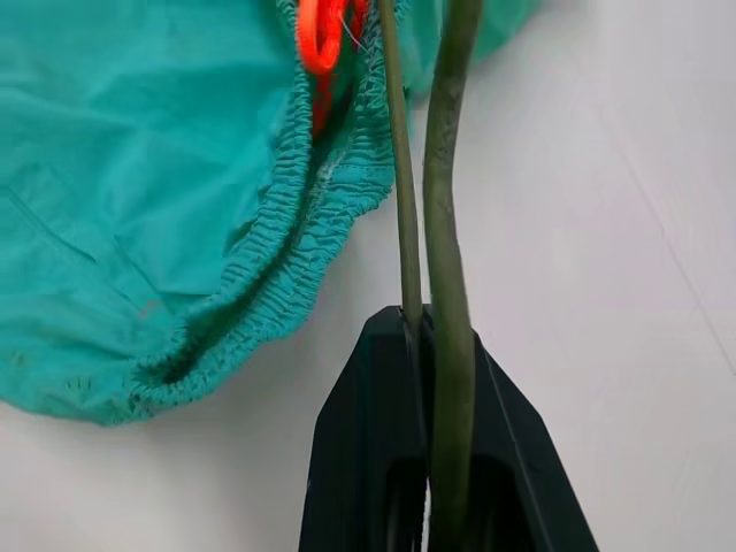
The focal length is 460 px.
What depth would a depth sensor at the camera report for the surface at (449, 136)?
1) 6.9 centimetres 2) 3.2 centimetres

1

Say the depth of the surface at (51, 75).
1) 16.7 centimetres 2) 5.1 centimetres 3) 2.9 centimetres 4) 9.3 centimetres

1

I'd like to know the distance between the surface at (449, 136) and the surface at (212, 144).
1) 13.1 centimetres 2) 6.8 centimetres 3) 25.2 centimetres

1

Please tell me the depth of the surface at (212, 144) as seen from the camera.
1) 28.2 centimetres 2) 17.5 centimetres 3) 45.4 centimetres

2

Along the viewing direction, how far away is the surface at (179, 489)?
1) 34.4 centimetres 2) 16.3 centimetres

2

